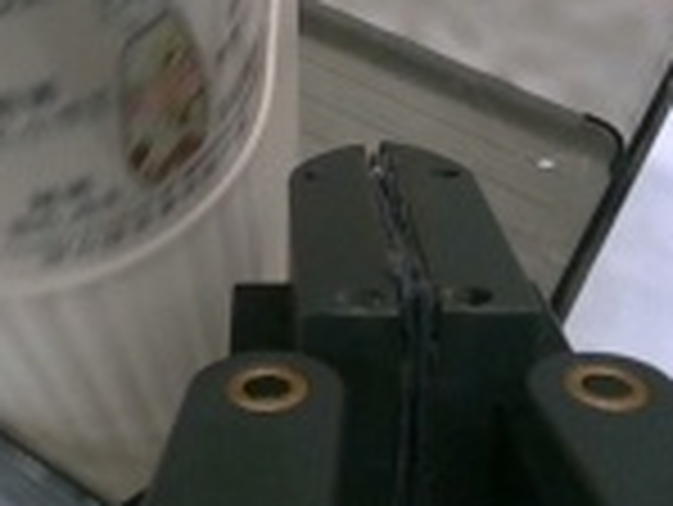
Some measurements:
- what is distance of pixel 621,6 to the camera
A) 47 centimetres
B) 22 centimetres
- B
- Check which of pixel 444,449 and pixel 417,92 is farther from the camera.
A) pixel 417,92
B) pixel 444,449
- A
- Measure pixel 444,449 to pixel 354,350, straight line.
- 1 centimetre
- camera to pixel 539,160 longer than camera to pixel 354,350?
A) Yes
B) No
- A
